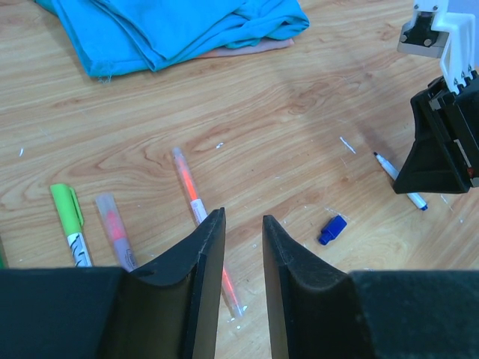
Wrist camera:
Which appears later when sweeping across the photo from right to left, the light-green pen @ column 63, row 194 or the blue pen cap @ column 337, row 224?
the light-green pen
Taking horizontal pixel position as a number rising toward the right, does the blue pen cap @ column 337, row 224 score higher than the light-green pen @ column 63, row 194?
yes
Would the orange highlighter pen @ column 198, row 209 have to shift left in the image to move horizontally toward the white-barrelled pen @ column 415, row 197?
no
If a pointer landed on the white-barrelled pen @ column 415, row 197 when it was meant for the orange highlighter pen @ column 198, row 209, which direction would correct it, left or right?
left
